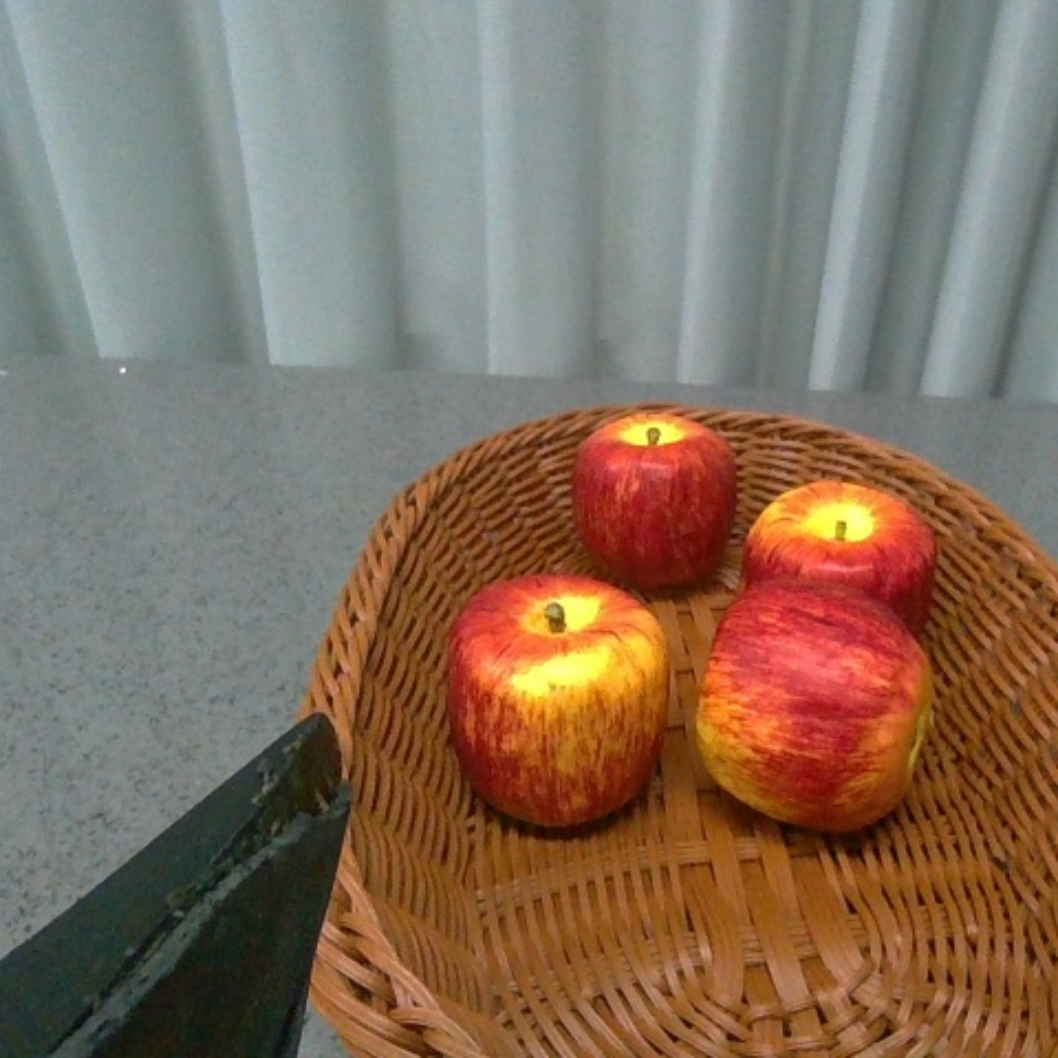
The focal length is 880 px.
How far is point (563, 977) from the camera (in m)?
0.225
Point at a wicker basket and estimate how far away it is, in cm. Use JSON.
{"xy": [686, 926], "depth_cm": 23.8}
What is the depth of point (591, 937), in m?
0.234
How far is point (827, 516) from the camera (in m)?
0.313
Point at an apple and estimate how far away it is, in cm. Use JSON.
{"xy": [558, 660], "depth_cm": 23.9}
